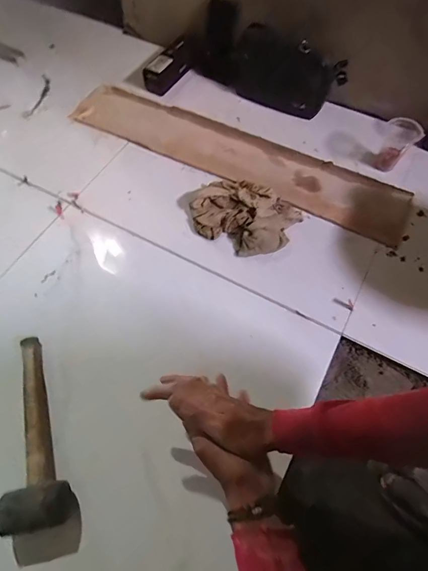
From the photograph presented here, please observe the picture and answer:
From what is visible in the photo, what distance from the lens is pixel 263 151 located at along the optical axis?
2.626 feet

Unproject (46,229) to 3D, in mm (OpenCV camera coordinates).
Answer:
(-341, -114, 710)

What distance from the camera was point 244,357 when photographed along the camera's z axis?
24.29 inches

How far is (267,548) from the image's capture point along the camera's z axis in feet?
1.091

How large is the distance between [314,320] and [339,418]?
257mm

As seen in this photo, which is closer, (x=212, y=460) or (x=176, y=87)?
(x=212, y=460)

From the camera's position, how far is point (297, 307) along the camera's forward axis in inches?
24.56

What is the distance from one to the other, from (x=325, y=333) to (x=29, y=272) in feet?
1.817

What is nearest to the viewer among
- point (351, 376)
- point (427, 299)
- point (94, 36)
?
point (351, 376)

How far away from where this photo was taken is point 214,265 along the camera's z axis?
671 millimetres

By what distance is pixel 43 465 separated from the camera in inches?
19.62

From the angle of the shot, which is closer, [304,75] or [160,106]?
[304,75]

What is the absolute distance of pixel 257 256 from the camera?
673 millimetres

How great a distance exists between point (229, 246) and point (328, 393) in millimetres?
317

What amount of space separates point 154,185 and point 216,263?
0.236m

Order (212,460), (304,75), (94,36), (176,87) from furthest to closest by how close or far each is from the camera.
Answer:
1. (94,36)
2. (176,87)
3. (304,75)
4. (212,460)

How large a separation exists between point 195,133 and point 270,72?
0.223 m

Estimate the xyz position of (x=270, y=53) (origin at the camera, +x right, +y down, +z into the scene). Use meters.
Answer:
(0.128, -0.522, 0.786)

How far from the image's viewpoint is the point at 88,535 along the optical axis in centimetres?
47.2

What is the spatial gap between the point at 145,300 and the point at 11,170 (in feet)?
1.451

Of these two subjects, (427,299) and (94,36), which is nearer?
(427,299)

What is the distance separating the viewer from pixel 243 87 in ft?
2.812

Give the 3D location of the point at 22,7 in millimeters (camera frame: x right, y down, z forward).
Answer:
(-622, -903, 1132)
